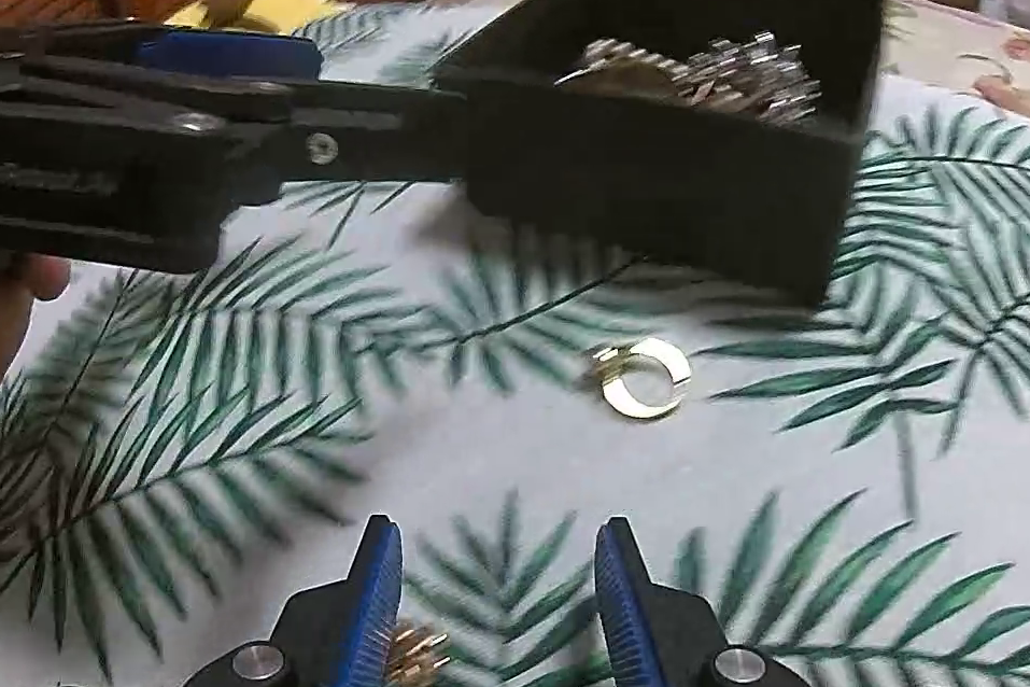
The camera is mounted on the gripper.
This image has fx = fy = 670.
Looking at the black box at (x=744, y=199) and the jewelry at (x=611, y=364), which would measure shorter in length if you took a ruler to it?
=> The jewelry
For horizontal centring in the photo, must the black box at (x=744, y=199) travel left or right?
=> Left
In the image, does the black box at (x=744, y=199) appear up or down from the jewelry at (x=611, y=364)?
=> Up
